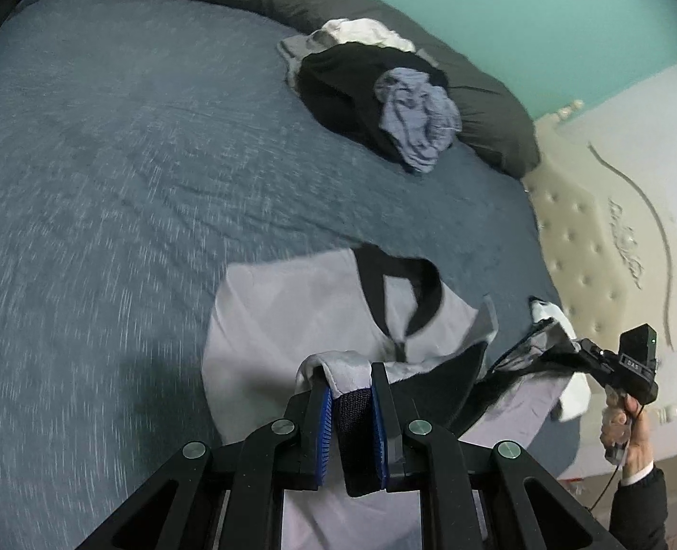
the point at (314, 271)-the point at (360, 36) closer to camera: The point at (314, 271).
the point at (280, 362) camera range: 30cm.
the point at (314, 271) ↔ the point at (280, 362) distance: 12cm.
